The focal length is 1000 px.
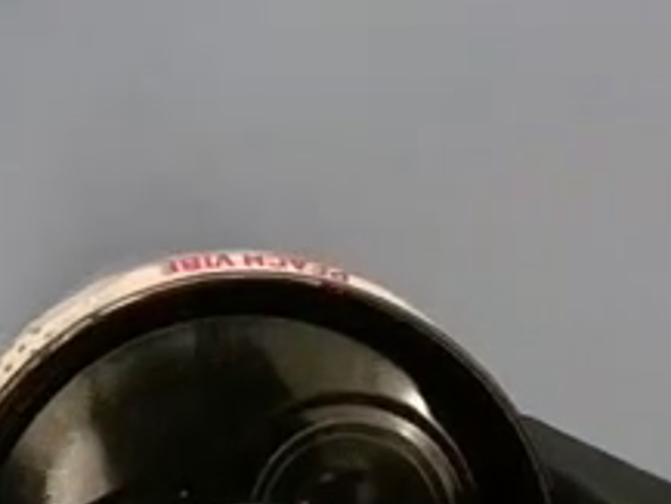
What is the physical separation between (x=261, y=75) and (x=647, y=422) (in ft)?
0.44

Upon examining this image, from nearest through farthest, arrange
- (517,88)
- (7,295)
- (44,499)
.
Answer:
(44,499), (7,295), (517,88)

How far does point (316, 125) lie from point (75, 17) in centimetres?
6.8

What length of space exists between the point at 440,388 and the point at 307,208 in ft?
0.57

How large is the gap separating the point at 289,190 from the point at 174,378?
179 mm

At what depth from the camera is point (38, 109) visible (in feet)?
0.82

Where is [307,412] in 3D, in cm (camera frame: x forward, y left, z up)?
(8.8, 0.3, -1.4)

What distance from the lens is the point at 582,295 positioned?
277mm

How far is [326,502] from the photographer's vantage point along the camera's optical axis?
0.289ft

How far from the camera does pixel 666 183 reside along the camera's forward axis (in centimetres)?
28.4

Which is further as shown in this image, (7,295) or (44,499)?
(7,295)

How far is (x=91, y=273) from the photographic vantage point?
0.823 ft

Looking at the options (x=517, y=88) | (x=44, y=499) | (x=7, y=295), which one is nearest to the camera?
(x=44, y=499)

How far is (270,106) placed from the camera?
0.26 meters

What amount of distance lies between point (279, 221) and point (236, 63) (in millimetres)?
42

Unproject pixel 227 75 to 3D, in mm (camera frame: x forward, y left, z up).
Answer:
(262, 29, 46)

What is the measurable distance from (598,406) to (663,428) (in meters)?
0.02

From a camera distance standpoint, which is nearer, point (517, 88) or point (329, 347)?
point (329, 347)

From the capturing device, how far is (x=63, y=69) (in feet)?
0.83

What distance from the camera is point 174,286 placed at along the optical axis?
0.283 feet

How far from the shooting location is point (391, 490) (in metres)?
0.09

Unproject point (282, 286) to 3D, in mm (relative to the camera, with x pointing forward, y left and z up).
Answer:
(88, 5, -3)
